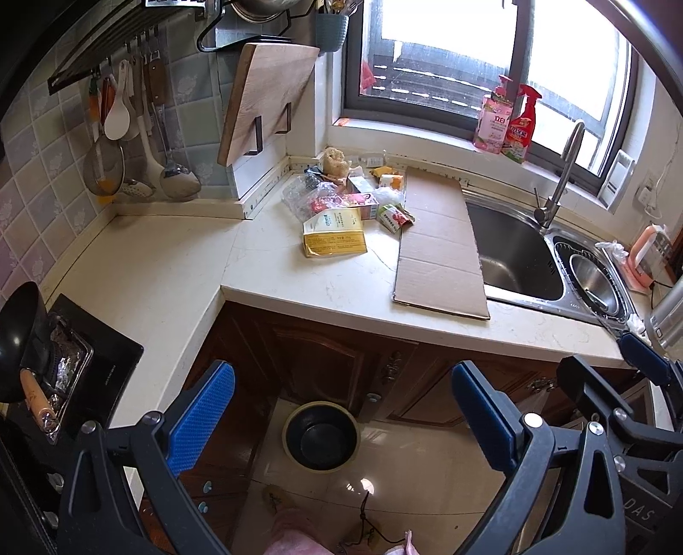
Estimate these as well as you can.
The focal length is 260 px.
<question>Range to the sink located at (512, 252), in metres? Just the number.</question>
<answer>0.696</answer>
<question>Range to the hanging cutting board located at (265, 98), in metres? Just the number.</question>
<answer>0.366</answer>
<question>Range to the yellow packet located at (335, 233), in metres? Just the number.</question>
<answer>0.450</answer>
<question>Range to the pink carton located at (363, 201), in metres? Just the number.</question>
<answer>0.521</answer>
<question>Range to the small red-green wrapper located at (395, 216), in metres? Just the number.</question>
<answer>0.506</answer>
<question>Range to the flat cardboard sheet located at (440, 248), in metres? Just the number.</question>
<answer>0.476</answer>
